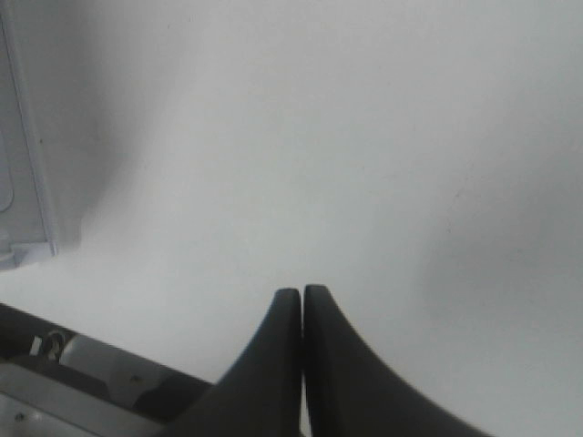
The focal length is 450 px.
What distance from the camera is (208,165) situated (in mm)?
304

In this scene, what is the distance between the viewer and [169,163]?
1.014 ft

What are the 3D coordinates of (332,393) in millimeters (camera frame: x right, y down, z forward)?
(6, 30, 72)

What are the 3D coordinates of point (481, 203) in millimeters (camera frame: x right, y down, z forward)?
(112, 1, 272)

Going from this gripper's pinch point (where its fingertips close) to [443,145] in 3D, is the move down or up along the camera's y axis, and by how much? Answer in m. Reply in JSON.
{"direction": "up", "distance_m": 0.066}

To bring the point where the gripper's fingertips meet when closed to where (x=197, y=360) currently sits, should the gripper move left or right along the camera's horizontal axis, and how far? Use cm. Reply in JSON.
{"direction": "left", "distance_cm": 6.3}

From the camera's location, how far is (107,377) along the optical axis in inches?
12.37

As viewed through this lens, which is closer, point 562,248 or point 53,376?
point 562,248

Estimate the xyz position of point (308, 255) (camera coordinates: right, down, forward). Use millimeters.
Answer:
(10, 34, 290)

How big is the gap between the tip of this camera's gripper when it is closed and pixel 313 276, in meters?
0.169

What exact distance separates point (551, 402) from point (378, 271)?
4.69 inches

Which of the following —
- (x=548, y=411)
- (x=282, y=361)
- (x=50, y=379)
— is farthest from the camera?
(x=50, y=379)

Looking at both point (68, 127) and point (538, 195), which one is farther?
point (68, 127)

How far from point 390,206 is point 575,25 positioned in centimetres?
14.9

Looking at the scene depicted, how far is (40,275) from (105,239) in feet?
0.190

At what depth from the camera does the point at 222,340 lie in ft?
0.983

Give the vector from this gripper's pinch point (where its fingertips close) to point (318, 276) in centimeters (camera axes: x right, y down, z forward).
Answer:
(1.7, 1.6, 16.8)

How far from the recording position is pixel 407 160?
28.1 centimetres

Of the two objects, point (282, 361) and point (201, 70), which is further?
point (201, 70)

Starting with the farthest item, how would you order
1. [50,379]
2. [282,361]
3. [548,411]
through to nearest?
[50,379] > [548,411] > [282,361]

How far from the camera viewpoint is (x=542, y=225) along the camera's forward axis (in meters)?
0.265

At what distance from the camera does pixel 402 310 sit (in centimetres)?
27.7

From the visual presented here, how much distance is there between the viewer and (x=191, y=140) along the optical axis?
0.307m

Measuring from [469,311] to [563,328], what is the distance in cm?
5.1

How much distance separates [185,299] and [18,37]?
0.766 feet

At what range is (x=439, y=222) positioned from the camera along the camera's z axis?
0.275m

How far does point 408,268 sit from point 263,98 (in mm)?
142
